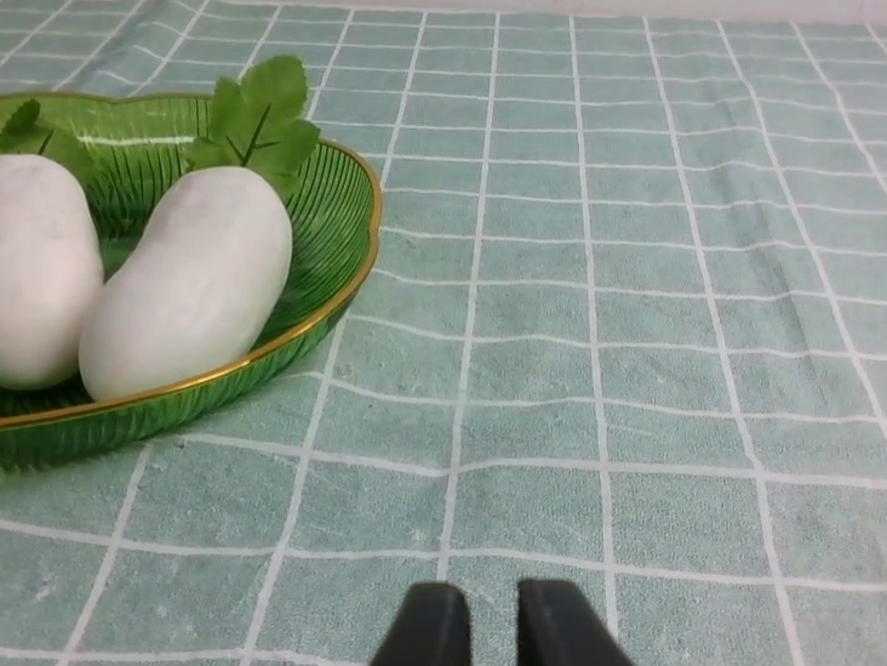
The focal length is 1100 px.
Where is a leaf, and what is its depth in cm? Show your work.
Pixel: (262, 137)
Edges: (213, 100), (315, 143)
Apparent size = sqrt((315 - 213)^2 + (143 - 100)^2) = 111 px
Real size ≈ 4.6 cm
Distance = focal length * real size / apparent size = 1100 * 4.6 / 111 = 45.6 cm
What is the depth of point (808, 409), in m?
0.380
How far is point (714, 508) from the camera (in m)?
0.337
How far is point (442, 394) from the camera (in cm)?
38.5
